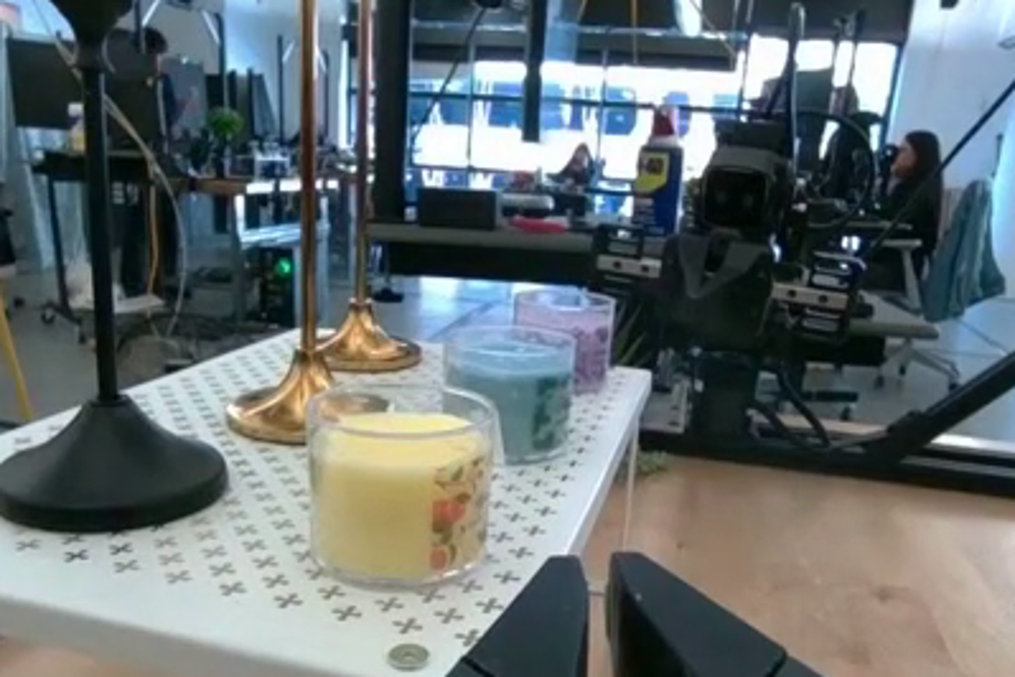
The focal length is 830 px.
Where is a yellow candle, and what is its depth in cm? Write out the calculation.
Position in the image: (398, 464)
Endpoints: (314, 498), (484, 498)
Span in the image = 484 - 314 = 170 px
True span ~ 4.5 cm
Depth = focal length * true span / span in the image = 830 * 4.5 / 170 = 22.0 cm
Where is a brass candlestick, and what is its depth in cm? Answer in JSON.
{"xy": [359, 349], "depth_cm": 42.5}
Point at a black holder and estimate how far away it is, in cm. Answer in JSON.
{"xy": [115, 477], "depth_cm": 24.0}
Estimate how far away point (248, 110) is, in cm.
515.1
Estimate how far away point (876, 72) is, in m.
3.27
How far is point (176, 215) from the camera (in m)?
4.50
